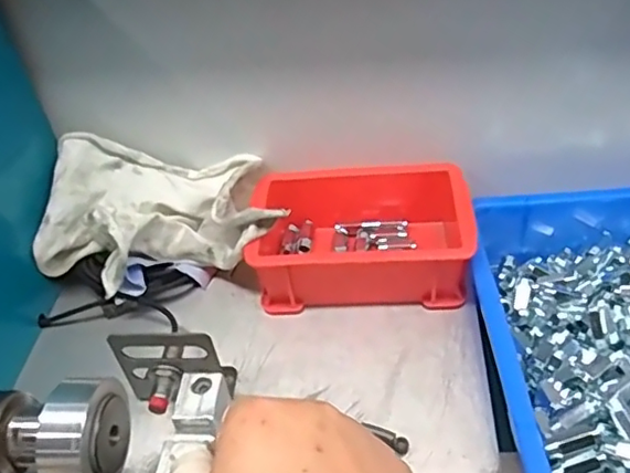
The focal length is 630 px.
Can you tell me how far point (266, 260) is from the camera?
0.403m

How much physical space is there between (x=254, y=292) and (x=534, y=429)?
8.56 inches

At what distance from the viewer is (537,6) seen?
40.7 cm

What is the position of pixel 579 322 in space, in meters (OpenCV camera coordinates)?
(0.166, 0.053, 0.391)

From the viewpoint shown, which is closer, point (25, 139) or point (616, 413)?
point (616, 413)

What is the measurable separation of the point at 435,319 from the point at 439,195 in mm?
95

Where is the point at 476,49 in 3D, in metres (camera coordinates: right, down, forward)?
(0.113, -0.132, 0.441)

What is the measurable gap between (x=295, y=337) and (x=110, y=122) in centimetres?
21.1

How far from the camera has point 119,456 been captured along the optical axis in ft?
0.990

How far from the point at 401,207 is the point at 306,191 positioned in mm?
74

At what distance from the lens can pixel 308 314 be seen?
435mm

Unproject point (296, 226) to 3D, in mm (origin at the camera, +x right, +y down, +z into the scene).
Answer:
(-14, -8, 480)

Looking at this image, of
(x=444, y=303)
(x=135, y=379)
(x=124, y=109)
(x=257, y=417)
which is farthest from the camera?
(x=124, y=109)

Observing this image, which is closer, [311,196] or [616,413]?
[616,413]

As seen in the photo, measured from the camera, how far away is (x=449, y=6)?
41.5 centimetres

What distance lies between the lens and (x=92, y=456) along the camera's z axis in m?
0.284

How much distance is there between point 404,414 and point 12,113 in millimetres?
339

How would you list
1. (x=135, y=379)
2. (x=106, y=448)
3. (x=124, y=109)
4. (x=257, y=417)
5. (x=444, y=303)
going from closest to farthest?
(x=257, y=417) < (x=106, y=448) < (x=135, y=379) < (x=444, y=303) < (x=124, y=109)

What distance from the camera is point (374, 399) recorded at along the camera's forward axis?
0.378 meters

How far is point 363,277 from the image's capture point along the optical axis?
43.1cm

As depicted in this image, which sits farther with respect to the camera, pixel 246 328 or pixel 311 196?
pixel 311 196

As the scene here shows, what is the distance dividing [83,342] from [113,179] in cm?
12.2

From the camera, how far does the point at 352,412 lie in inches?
14.72
